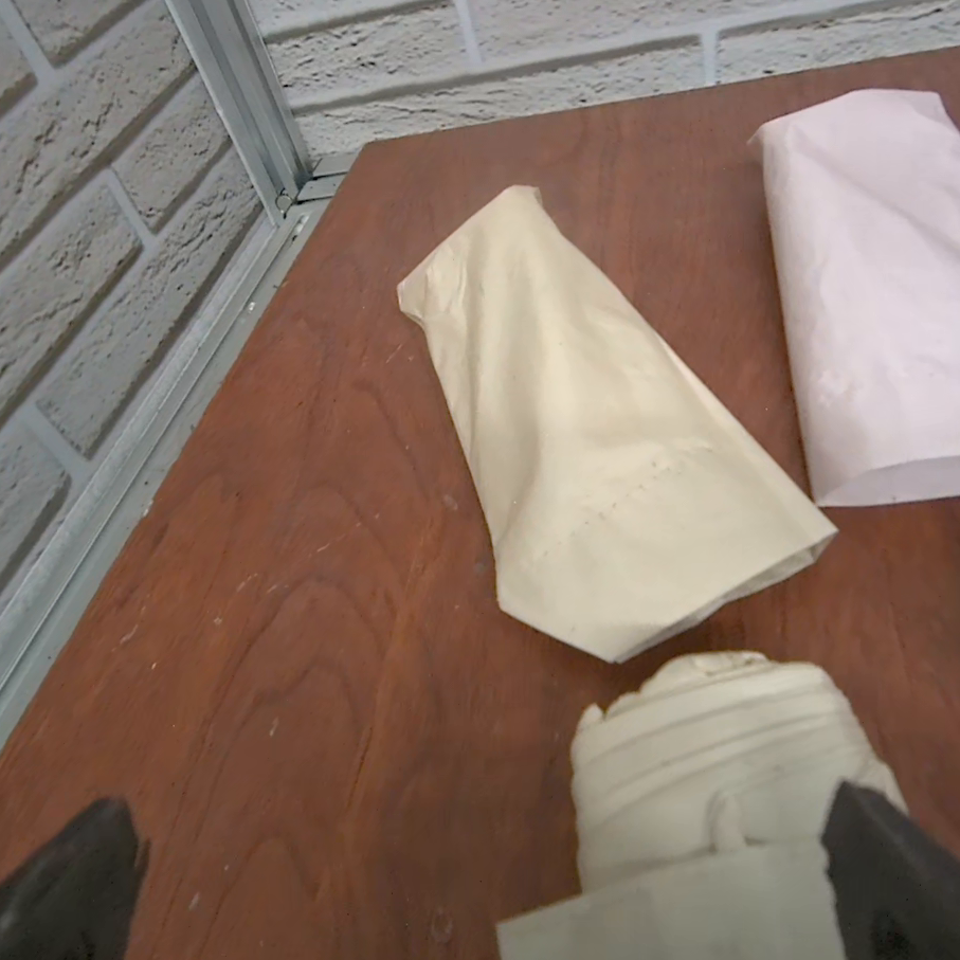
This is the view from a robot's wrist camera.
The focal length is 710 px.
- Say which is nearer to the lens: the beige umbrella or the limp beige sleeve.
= beige umbrella
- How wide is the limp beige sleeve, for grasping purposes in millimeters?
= 78
